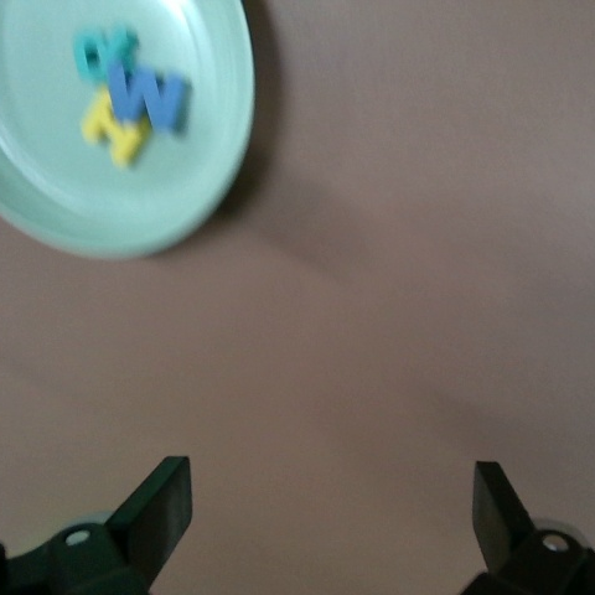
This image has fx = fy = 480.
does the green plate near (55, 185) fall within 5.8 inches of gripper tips no
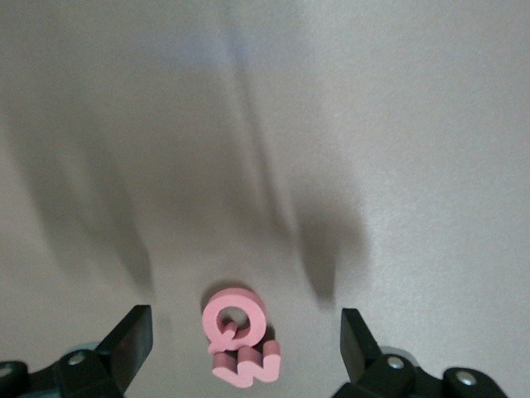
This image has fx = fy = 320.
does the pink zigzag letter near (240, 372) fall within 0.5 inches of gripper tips no
